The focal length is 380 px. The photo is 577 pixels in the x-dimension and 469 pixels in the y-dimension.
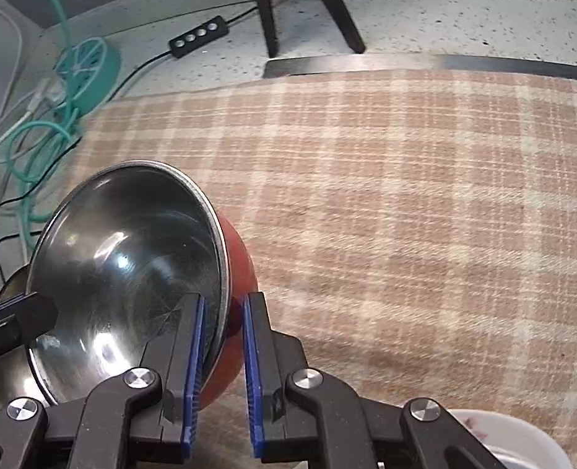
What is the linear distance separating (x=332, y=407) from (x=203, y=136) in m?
0.273

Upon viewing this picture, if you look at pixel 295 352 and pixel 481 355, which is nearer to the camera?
pixel 295 352

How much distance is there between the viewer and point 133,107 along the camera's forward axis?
1.140ft

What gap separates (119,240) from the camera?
172 millimetres

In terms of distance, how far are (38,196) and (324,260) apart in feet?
1.242

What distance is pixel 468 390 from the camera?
0.196m

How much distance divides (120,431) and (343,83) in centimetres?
27.6

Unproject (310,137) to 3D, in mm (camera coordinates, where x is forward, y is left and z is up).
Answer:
(276, -17, 71)

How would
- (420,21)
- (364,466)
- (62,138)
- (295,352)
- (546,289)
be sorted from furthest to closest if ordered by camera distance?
1. (62,138)
2. (420,21)
3. (546,289)
4. (295,352)
5. (364,466)

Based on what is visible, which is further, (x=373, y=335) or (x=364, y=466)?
(x=373, y=335)

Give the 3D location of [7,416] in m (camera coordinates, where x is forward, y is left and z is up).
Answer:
(0.057, 0.055, -0.040)

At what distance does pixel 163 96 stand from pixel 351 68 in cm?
18.1

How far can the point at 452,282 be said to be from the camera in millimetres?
217

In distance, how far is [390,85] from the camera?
0.265m

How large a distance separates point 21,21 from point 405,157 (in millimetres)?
584

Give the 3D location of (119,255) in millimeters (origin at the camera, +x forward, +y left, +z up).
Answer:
(172, 81, -11)

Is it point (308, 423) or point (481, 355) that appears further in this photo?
point (481, 355)

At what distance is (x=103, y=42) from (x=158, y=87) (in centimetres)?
12.6

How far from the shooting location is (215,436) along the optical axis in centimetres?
23.6

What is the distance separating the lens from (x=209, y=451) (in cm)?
23.5

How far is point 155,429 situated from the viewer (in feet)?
0.224

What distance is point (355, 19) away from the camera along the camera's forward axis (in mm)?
329

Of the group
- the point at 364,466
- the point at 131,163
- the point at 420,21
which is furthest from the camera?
the point at 420,21
